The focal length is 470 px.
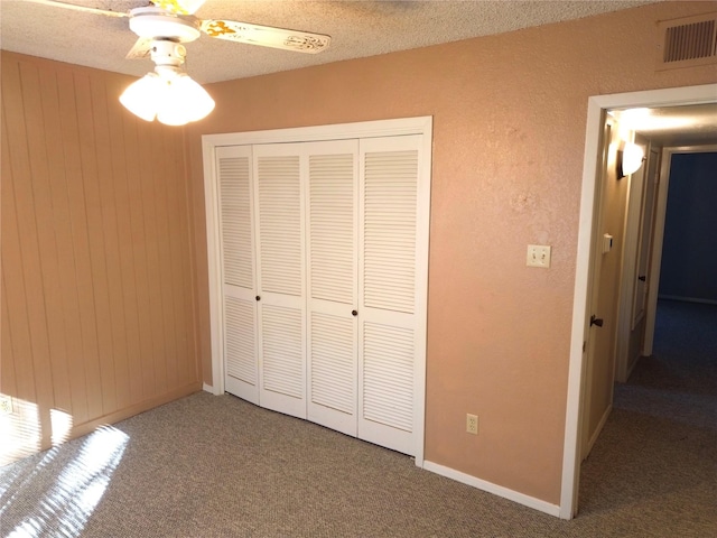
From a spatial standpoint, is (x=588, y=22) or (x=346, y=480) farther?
(x=346, y=480)

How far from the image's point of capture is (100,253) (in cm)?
307

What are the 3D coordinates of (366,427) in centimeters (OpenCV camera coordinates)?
(5, 102, 302)

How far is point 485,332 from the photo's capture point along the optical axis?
2.46m

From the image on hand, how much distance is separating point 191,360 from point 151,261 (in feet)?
2.88

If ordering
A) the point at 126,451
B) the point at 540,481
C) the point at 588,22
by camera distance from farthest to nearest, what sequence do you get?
the point at 126,451, the point at 540,481, the point at 588,22

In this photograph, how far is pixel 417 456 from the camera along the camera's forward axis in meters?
2.79

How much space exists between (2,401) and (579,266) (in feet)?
10.6

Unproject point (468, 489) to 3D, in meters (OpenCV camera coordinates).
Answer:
(0.60, 1.21, 2.57)

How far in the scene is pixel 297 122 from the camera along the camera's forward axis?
296 centimetres

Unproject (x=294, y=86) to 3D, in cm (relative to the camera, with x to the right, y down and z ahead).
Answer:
(-40, -114, 293)

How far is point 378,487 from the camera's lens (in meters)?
2.57

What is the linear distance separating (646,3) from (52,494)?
362cm

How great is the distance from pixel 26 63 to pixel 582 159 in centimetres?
298

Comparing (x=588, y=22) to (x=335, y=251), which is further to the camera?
(x=335, y=251)

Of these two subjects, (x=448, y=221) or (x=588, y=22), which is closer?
(x=588, y=22)

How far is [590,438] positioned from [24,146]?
152 inches

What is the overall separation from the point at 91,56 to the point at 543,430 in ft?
10.5

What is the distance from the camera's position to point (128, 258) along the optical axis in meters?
3.22

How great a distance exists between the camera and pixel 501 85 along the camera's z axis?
2256 millimetres

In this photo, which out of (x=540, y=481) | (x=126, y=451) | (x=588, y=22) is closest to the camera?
(x=588, y=22)

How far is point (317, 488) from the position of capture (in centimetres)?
256

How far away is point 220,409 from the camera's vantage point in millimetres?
3475
